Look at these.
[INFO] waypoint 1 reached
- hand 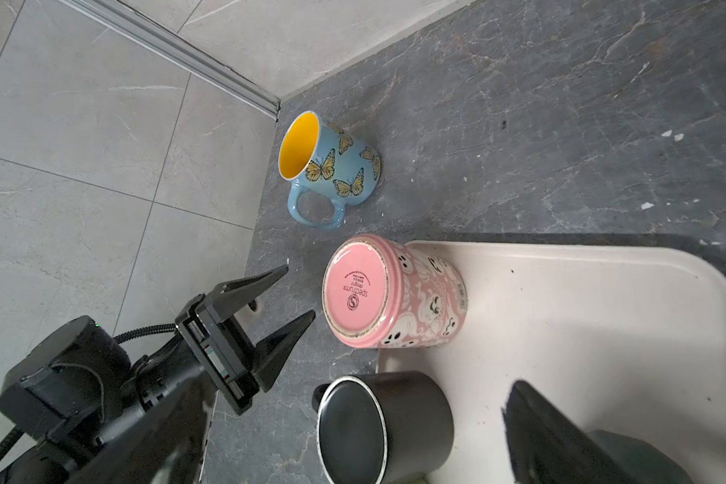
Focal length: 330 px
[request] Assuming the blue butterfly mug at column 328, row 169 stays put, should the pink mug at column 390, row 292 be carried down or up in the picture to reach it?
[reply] up
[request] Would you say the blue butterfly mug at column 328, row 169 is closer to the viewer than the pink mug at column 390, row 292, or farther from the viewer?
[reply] farther
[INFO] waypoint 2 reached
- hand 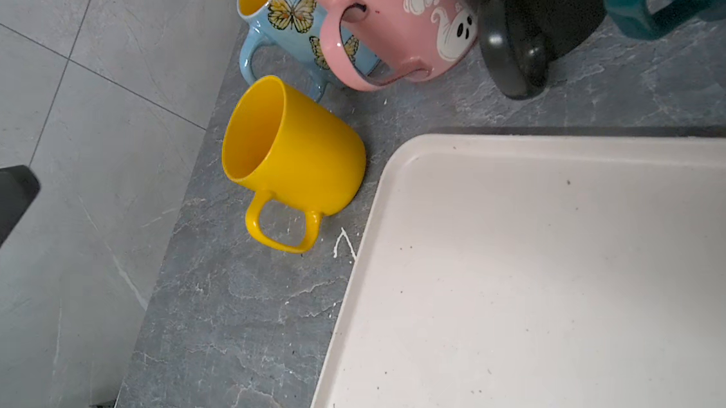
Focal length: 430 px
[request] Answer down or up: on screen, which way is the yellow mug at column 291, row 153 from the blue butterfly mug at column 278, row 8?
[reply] down
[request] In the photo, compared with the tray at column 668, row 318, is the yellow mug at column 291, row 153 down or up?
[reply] up
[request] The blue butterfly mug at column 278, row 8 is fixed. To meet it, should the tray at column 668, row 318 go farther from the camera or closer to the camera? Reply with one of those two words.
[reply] farther
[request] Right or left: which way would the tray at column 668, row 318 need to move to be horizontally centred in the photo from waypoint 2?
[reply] left
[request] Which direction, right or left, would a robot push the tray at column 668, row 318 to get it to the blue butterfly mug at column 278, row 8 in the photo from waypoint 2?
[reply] left
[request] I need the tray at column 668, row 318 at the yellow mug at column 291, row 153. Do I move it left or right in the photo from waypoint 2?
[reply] left
